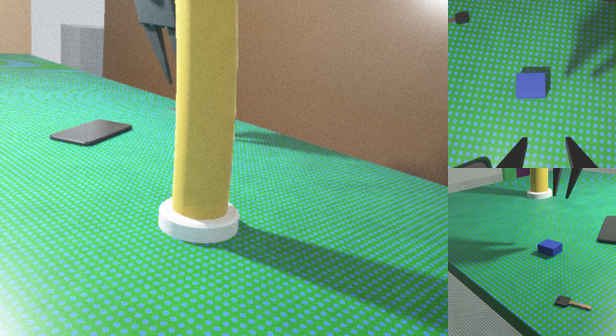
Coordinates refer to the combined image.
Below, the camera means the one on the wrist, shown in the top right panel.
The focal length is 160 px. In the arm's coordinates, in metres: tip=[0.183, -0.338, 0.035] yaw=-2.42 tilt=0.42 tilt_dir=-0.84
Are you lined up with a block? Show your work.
Block: at (530, 85)
Spot straight below the gripper: (546, 135)
Gap right in the image ≈ -0.021 m
Gap up in the image ≈ 0.065 m
Image right, in the arm's axes = (cos(yaw), sin(yaw)) = (cos(-2.42), sin(-2.42)) = (-0.751, -0.661)
Image up, in the arm's axes = (-sin(yaw), cos(yaw)) = (0.661, -0.751)
Move = gap right × image right + gap up × image up = -0.021 × (-0.751, -0.661) + 0.065 × (0.661, -0.751) = (0.059, -0.035) m
Target = tip + move = (0.183, -0.338) + (0.059, -0.035) = (0.242, -0.373) m
Length of the move = √(0.059² + (-0.035)²) = 0.069 m
Lined up (within 0.02 m)? 0.069 ≥ 0.02, so no
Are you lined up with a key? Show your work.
Key: at (457, 18)
Spot straight below the gripper: (546, 135)
Gap right in the image ≈ -0.146 m
Gap up in the image ≈ 0.186 m
Image right, in the arm's axes = (cos(yaw), sin(yaw)) = (cos(-2.42), sin(-2.42)) = (-0.751, -0.661)
Image up, in the arm's axes = (-sin(yaw), cos(yaw)) = (0.661, -0.751)
Move = gap right × image right + gap up × image up = -0.146 × (-0.751, -0.661) + 0.186 × (0.661, -0.751) = (0.233, -0.043) m
Target = tip + move = (0.183, -0.338) + (0.233, -0.043) = (0.416, -0.381) m
Length of the move = √(0.233² + (-0.043)²) = 0.237 m
Lined up (within 0.02 m)? 0.237 ≥ 0.02, so no
